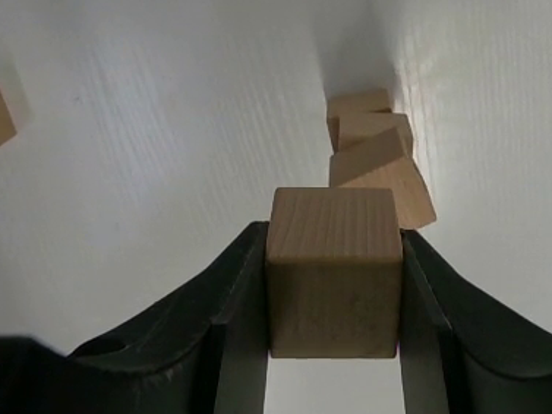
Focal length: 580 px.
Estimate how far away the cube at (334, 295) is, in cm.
13.8
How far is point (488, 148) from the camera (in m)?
0.294
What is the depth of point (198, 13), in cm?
26.7
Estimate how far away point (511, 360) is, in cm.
6.6
